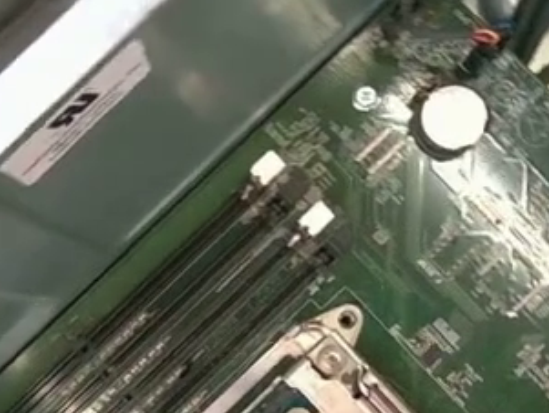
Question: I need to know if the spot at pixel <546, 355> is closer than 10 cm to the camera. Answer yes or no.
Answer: No

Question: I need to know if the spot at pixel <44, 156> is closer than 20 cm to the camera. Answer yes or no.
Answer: Yes

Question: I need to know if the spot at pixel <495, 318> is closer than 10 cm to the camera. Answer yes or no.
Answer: No

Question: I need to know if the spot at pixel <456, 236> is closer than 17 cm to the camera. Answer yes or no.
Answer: No

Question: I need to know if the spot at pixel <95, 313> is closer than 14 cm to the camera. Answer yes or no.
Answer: No

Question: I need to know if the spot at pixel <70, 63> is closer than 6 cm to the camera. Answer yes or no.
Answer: No

